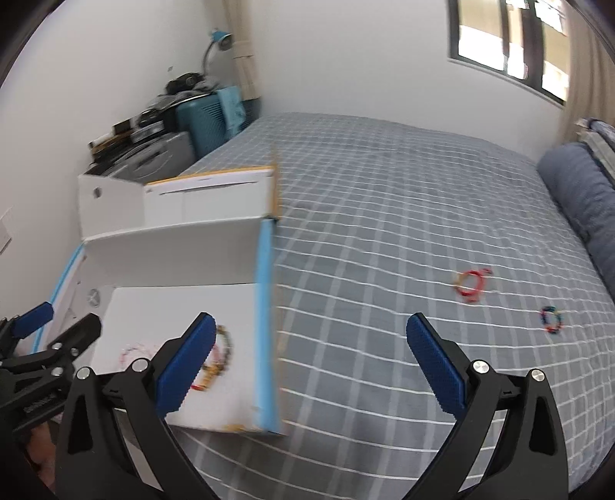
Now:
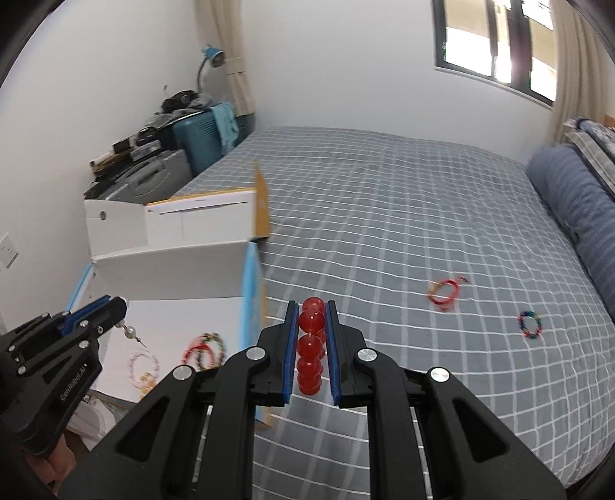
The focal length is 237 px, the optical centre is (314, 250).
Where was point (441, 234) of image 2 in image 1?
[460, 224]
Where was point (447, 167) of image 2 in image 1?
[461, 159]
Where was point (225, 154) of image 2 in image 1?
[230, 138]
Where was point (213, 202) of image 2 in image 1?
[219, 181]
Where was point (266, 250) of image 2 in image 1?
[276, 233]
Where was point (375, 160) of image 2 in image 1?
[388, 148]
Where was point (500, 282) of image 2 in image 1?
[521, 276]
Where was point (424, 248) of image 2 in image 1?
[445, 237]
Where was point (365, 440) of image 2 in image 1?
[395, 447]
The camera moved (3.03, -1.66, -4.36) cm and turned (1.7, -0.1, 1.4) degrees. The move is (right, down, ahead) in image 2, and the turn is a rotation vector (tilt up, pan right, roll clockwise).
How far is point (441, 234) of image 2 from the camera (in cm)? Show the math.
Match in image 1: (460, 224)
Lens distortion: too large to triangulate
Depth: about 52.5 cm
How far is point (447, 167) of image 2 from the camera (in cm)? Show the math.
Match in image 1: (461, 159)
Lens distortion: too large to triangulate
Depth: about 81.1 cm
